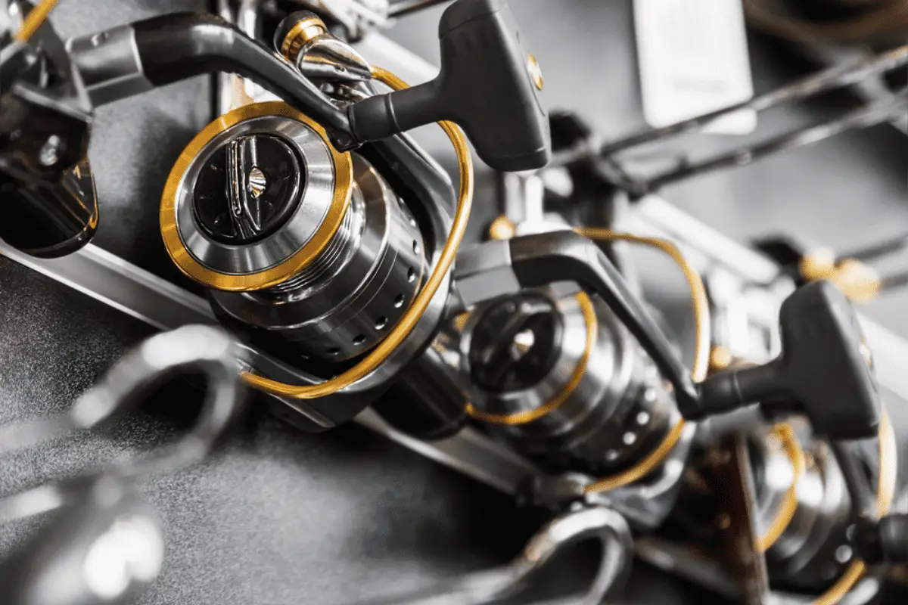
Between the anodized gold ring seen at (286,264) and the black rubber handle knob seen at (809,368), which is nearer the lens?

The anodized gold ring is closer to the camera.

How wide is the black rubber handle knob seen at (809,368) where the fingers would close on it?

Roughly 37 millimetres.

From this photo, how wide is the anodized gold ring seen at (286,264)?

Around 43 millimetres, I'd say.

